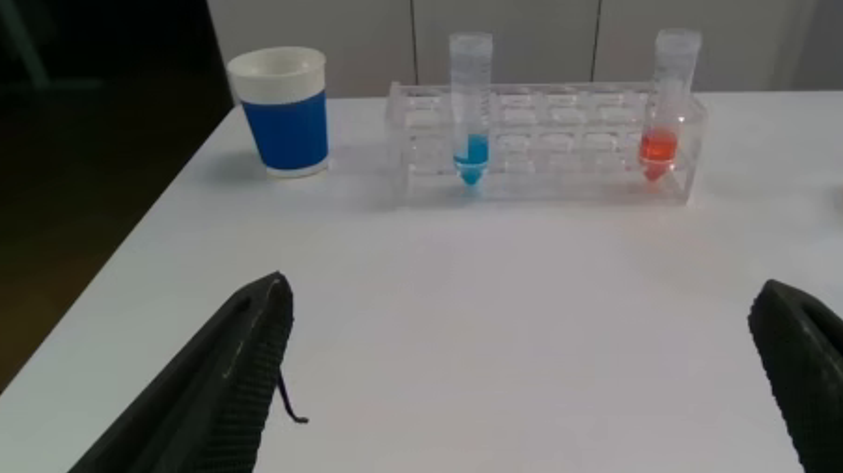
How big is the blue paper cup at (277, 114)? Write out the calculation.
Actual span ≈ 10.8 cm
Endpoints: (276, 49), (279, 175)
Apparent span = √((279 − 276)² + (175 − 49)²) = 126 px
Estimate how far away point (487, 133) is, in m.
0.46
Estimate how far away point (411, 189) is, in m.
0.50
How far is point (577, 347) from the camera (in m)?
0.36
